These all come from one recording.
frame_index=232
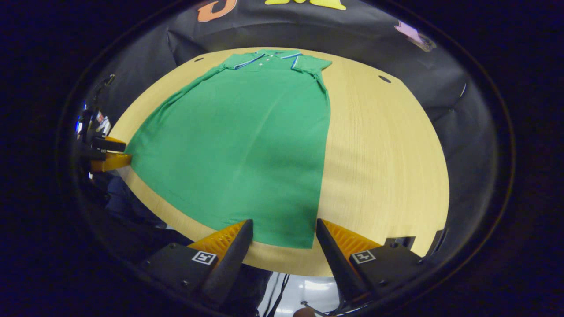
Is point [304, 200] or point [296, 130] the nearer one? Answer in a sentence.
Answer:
The nearer to the camera, of point [304, 200] and point [296, 130], is point [304, 200].
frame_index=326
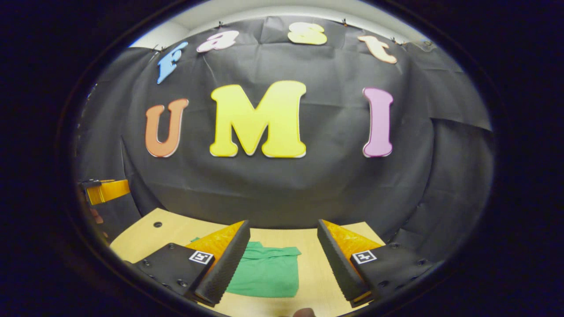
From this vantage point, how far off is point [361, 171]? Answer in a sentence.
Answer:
The z-distance from the camera to point [361, 171] is 47 cm.
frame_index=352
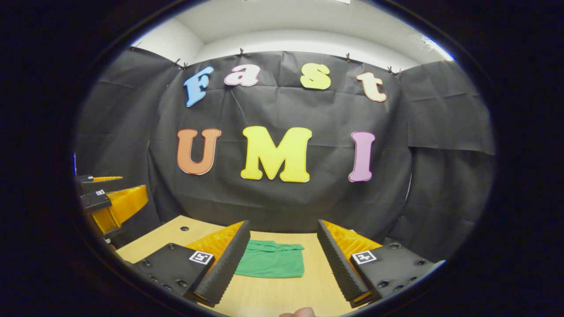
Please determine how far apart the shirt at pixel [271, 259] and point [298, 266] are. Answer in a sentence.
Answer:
Going straight from the shirt at pixel [271, 259] to point [298, 266] covers 12 cm.
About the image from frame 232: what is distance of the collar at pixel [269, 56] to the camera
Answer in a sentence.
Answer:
The collar at pixel [269, 56] sits 35 cm from the camera.
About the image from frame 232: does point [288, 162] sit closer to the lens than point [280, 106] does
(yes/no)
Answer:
Yes
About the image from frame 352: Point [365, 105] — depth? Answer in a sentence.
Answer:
Relative to the camera, point [365, 105] sits at a depth of 69 cm.
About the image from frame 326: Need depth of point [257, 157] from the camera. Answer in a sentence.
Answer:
The distance between the lens and point [257, 157] is 48 cm.
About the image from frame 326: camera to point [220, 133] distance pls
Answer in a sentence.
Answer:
The camera sees point [220, 133] at a depth of 47 cm.
